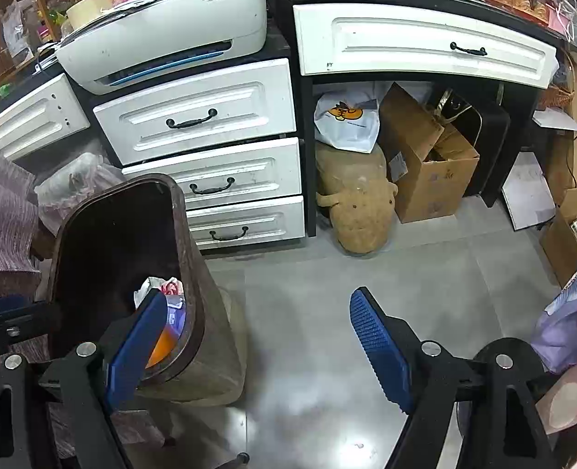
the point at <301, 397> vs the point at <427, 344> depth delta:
573 millimetres
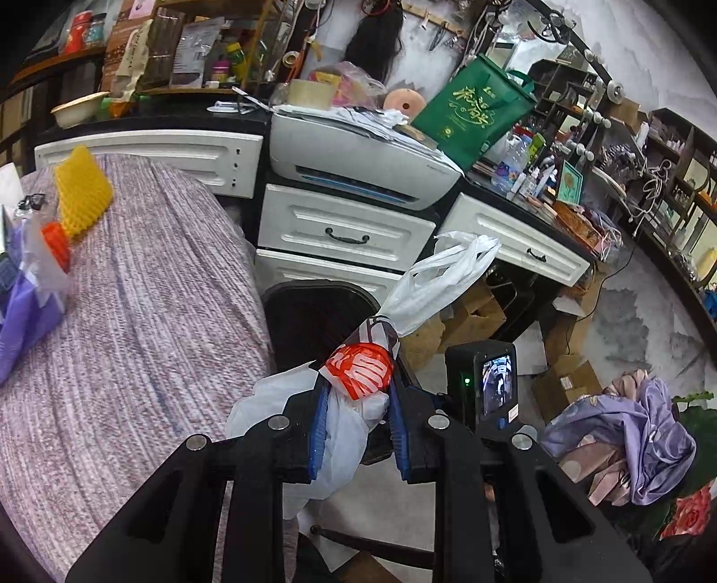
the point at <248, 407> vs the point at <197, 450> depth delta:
33 millimetres
